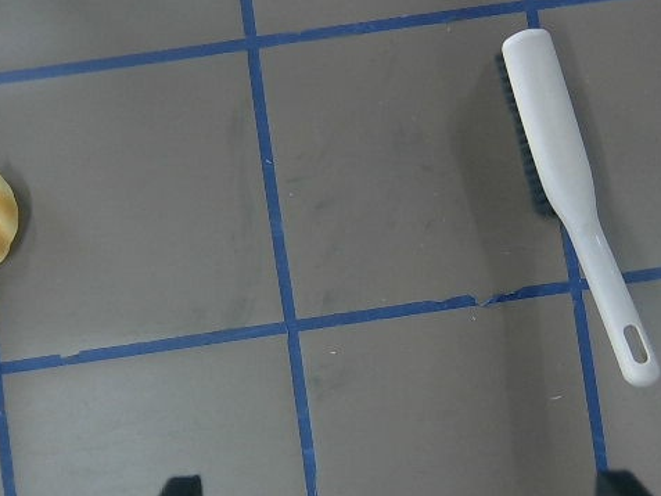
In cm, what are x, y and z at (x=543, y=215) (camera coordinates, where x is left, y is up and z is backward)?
(-17.7, 2.7, -52.7)

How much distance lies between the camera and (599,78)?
0.529 metres

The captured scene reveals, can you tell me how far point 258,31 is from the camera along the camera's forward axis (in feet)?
1.761

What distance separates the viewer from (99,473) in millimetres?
529

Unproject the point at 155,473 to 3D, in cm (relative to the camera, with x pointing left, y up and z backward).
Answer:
(14.2, -18.4, -52.8)

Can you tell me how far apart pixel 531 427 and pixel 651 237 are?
18.7cm

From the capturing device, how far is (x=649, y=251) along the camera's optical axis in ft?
1.721

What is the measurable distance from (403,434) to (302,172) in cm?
23.2

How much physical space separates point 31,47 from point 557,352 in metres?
0.505

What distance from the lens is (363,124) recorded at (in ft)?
1.747

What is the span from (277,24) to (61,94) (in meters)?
0.189

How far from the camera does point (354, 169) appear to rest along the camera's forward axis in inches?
20.94

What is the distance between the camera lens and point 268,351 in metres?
0.529

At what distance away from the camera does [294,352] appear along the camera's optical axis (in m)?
0.528

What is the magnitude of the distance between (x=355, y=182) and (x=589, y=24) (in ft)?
0.780

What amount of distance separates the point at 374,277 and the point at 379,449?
5.55 inches

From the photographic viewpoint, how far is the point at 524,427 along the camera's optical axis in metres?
0.522

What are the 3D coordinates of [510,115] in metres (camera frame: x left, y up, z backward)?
(-0.150, 0.110, -0.530)
